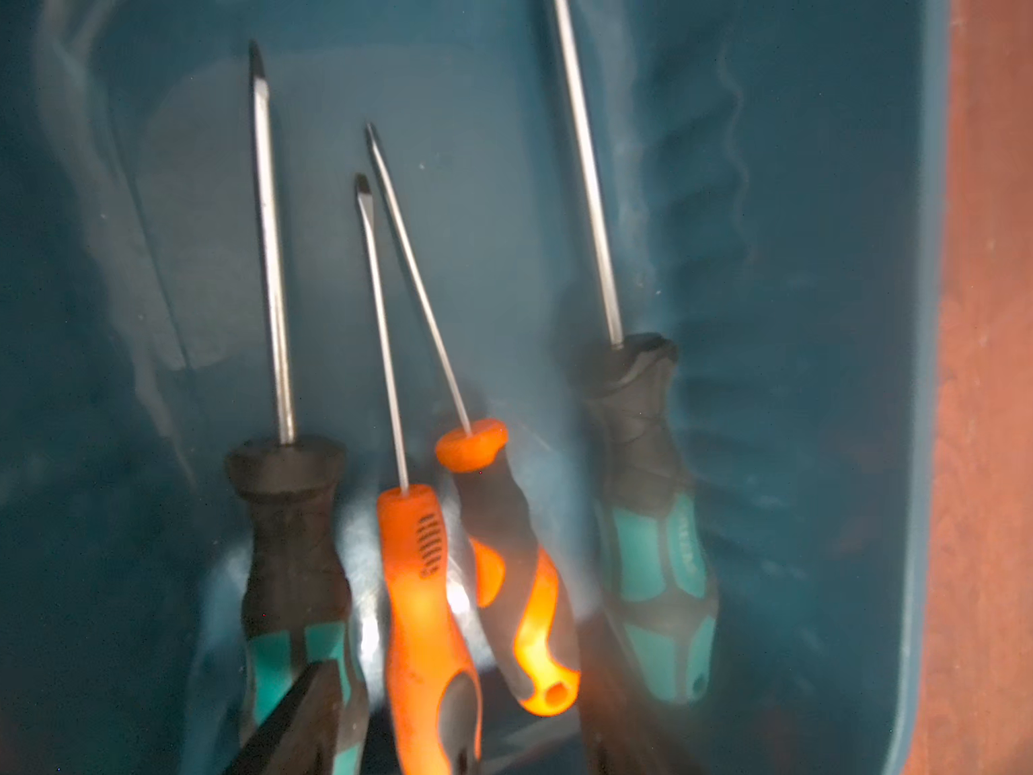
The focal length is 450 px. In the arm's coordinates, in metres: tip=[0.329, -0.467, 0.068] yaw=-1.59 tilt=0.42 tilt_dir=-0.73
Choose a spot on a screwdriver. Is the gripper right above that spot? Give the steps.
Screwdriver: at (525, 612)
Going straight down, the gripper lands at: (444, 613)
Gap right in the image ≈ 0.019 m
Gap up in the image ≈ 0.000 m
Image right, in the arm's axes = (cos(yaw), sin(yaw)) = (cos(-1.59), sin(-1.59)) = (-0.019, -1.000)
Image up, in the arm's axes = (-sin(yaw), cos(yaw)) = (1.000, -0.019)
Move = gap right * image right + gap up * image up = 0.019 * (-0.019, -1.000) + 0.000 * (1.000, -0.019) = (0.000, -0.019) m
Goal = tip + move = (0.329, -0.467) + (0.000, -0.019) = (0.329, -0.486) m
Length of the move = sqrt(0.000^2 + (-0.019)^2) = 0.019 m
Lined up (within 0.02 m)? 0.019 < 0.02, so yes
